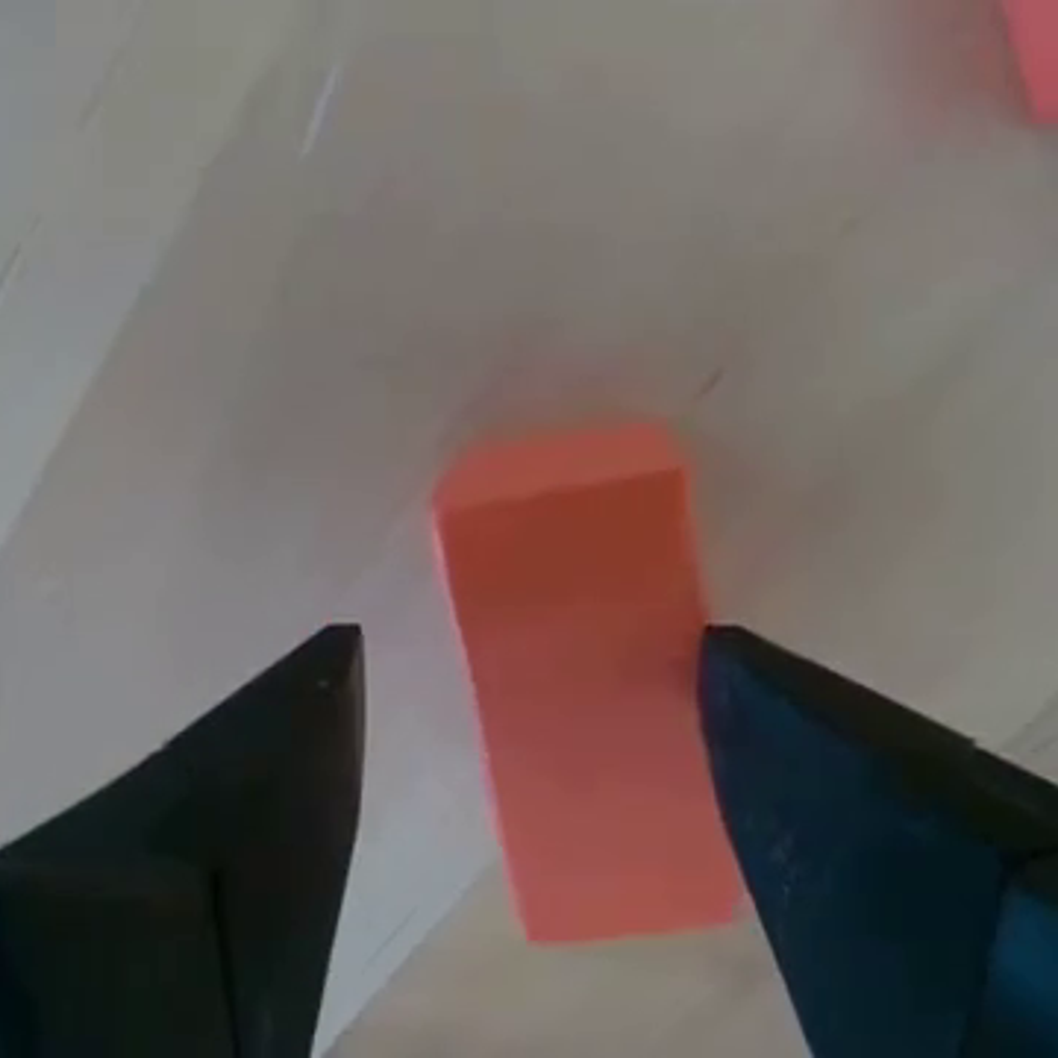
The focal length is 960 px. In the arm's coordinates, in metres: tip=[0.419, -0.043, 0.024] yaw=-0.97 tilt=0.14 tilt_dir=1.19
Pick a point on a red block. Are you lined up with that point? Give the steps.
Red block: at (571, 671)
Spot straight below the gripper: (519, 668)
Gap right in the picture ~ 0.007 m
Gap up in the picture ~ -0.001 m
Picture right, in the arm's axes = (cos(yaw), sin(yaw)) = (cos(-0.97), sin(-0.97)) = (0.565, -0.825)
Picture up, in the arm's axes = (-sin(yaw), cos(yaw)) = (0.825, 0.565)
Move = gap right * picture right + gap up * picture up = 0.007 * (0.565, -0.825) + (-0.001) * (0.825, 0.565) = (0.003, -0.006) m
New position = tip + move = (0.419, -0.043) + (0.003, -0.006) = (0.422, -0.049) m
Length of the move = sqrt(0.003**2 + (-0.006)**2) = 0.007 m
Lined up (within 0.02 m)? 0.007 < 0.02, so yes
